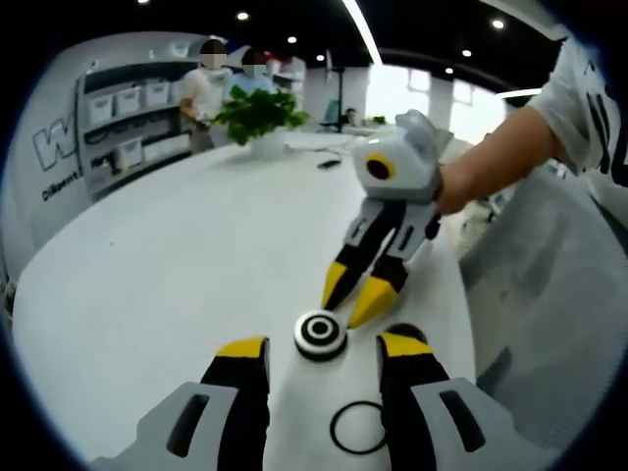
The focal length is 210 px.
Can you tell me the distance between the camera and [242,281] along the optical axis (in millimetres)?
220

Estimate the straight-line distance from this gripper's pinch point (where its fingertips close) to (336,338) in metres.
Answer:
0.04

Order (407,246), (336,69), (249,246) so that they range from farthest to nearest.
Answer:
(336,69) → (249,246) → (407,246)

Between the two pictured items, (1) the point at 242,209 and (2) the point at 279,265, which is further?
(1) the point at 242,209

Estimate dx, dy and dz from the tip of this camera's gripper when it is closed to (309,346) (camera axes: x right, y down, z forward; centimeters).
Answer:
(-1.1, 2.1, 2.7)

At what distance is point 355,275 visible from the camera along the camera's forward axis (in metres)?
0.20

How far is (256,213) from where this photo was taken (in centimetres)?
35.7

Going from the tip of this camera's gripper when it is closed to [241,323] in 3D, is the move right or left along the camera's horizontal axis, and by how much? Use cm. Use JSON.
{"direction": "left", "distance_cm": 7.7}

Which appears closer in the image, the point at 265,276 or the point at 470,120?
the point at 265,276

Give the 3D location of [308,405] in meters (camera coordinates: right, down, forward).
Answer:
(-0.008, 0.119, 0.116)

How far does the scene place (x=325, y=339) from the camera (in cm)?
14.8

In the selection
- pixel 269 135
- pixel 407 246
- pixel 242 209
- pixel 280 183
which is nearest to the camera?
pixel 407 246

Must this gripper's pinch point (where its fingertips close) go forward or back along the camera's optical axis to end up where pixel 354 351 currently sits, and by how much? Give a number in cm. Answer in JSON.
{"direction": "forward", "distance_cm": 4.0}

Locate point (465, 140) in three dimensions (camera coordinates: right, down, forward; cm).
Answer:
(341.2, -235.0, 358.9)

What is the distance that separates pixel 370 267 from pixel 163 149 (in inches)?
99.77

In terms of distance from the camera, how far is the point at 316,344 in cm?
14.4

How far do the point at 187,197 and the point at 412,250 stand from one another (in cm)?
50.2

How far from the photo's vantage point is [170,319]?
16.5 centimetres

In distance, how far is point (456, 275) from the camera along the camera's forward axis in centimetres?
23.3

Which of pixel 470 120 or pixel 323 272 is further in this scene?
pixel 470 120

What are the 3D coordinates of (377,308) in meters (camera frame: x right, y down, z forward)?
(0.047, 0.055, 0.160)

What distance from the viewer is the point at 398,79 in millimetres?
3501

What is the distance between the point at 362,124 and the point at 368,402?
4577mm

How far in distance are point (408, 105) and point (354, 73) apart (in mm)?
1499

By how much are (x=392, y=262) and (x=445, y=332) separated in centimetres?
9.7

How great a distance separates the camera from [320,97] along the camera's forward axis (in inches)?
154.76

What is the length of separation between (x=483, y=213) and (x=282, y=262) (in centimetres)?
320.4
